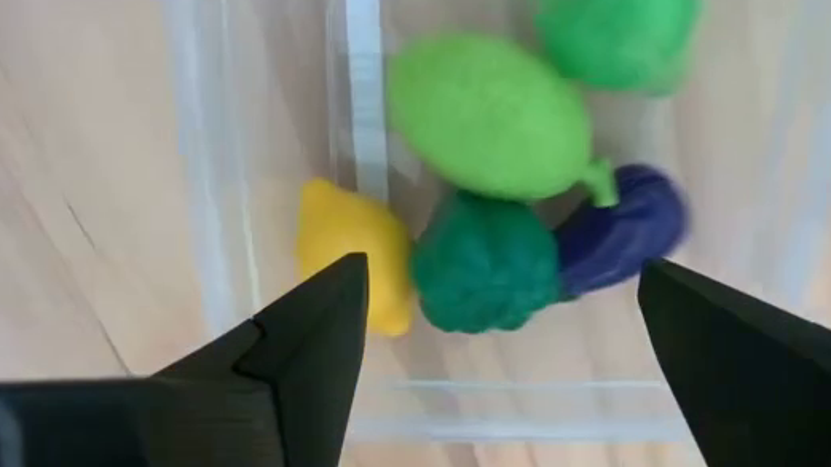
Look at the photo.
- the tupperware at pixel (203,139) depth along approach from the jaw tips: 4.0 in
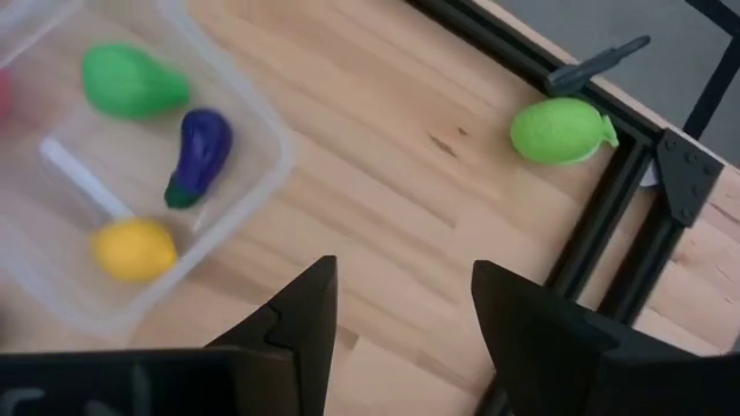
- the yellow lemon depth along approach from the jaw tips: 4.9 in
